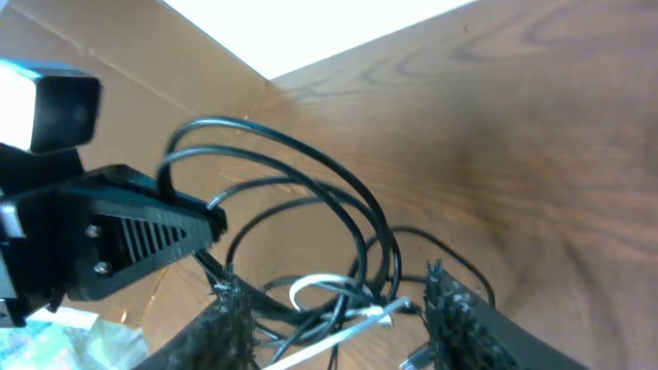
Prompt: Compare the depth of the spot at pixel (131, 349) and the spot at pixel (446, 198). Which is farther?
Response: The spot at pixel (131, 349)

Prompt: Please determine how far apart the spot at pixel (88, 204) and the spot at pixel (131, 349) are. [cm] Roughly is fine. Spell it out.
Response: Ninety-five centimetres

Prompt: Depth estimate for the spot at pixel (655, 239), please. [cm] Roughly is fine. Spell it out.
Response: Twenty-three centimetres

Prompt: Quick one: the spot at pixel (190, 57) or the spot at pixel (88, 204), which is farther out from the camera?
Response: The spot at pixel (190, 57)

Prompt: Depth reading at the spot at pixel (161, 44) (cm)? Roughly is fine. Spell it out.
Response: Eighty-eight centimetres

